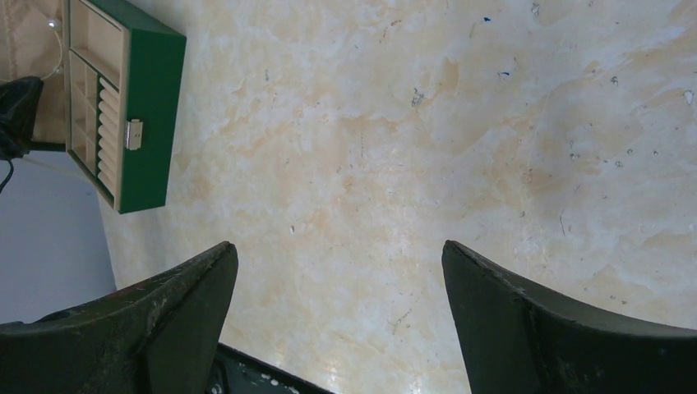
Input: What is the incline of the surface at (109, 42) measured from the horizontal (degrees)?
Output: 7
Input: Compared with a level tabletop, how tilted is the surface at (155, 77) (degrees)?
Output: 88
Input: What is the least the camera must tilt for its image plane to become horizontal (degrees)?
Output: 39
